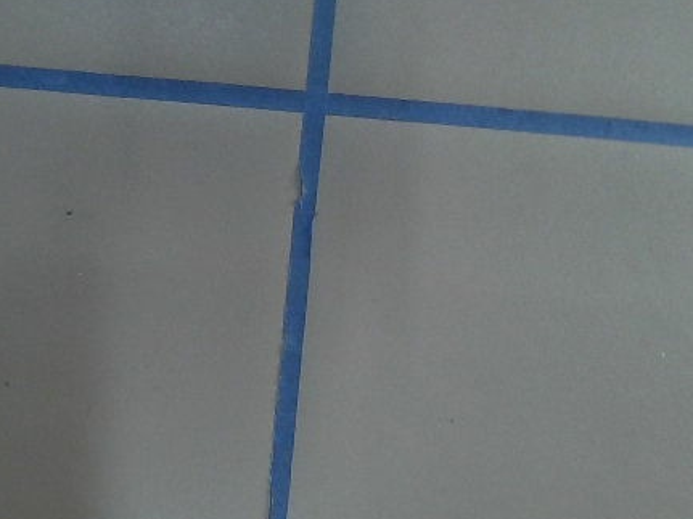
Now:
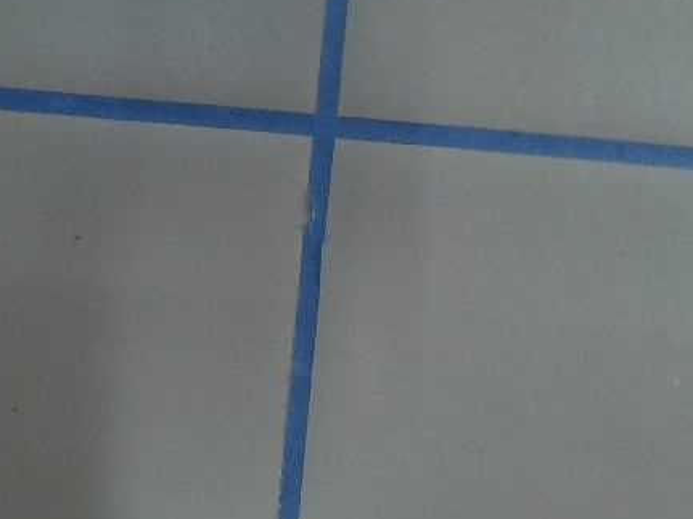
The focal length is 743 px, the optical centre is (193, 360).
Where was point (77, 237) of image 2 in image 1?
[69, 212]
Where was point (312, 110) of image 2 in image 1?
[303, 86]
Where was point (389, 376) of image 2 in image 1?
[379, 351]
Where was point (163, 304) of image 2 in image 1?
[154, 279]
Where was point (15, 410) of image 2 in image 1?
[7, 385]
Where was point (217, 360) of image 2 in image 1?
[208, 335]
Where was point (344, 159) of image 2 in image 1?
[335, 136]
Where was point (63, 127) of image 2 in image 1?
[55, 103]
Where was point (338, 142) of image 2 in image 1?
[328, 118]
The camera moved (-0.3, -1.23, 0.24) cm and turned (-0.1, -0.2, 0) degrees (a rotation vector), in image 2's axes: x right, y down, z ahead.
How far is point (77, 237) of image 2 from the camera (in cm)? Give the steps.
In image 1: (69, 212)
Lens distortion: small
With the camera's turn undone = (69, 212) rotated by (0.1, 0.2, 0) degrees = (72, 211)
Shift in y = 211 − 237 = -26 px
Pixels from centre = 211 − 360 = -149 px
Depth = (focal length × move down − pixels from centre × move ahead) ÷ shift = (743 × (-1.23) − (-149) × 0.24) ÷ (-26) = (-913.89 − (-35.76)) ÷ (-26) = -878.13 ÷ (-26) = 33.8 cm
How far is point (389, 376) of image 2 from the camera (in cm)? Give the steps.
In image 1: (379, 351)
Lens distortion: small
With the camera's turn undone = (379, 351) rotated by (0.1, 0.2, 0) degrees = (382, 350)
Shift in y = 350 − 376 = -26 px
Pixels from centre = 350 − 360 = -10 px
Depth = (focal length × move down − pixels from centre × move ahead) ÷ shift = (743 × (-1.23) − (-10) × 0.24) ÷ (-26) = (-913.89 − (-2.4)) ÷ (-26) = -911.49 ÷ (-26) = 35.1 cm
